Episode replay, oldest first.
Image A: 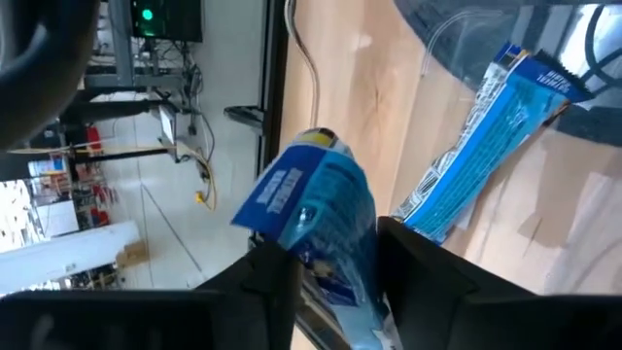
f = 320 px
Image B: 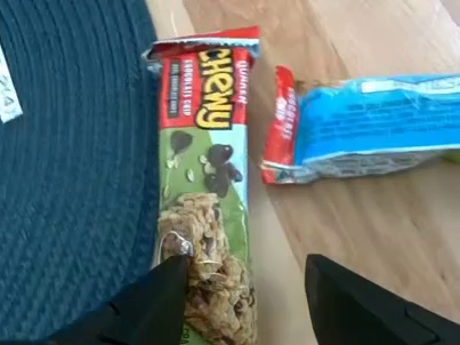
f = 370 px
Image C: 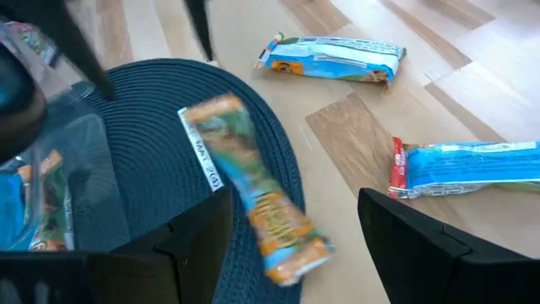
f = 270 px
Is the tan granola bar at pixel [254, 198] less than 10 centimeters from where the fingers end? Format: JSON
{"value": true}
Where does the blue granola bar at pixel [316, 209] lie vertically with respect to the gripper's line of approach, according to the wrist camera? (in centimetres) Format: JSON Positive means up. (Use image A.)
{"up_cm": 2}
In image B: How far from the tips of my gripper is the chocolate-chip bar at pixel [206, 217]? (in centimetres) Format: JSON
{"value_cm": 2}
